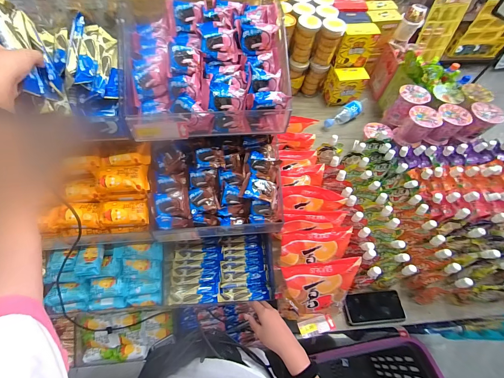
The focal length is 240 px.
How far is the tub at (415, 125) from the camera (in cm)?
79.6
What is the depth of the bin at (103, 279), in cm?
63.0
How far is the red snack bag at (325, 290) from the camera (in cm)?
58.4
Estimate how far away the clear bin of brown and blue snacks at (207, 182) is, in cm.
55.2
